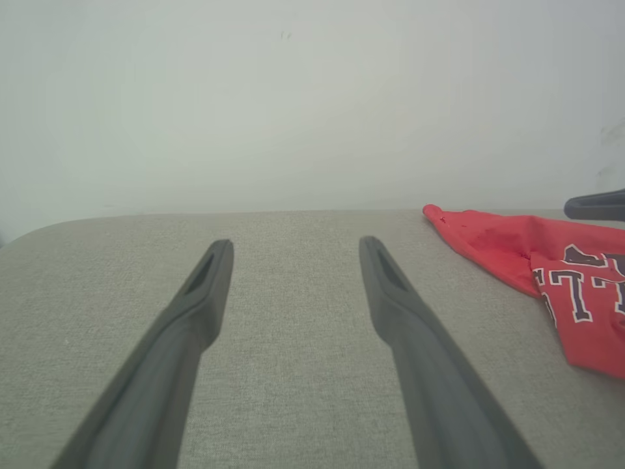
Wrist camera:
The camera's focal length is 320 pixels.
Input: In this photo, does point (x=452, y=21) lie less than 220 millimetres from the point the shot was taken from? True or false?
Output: False.
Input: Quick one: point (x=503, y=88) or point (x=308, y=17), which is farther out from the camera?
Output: point (x=503, y=88)
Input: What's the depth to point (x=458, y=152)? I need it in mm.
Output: 662
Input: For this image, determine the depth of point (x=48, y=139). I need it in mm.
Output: 573
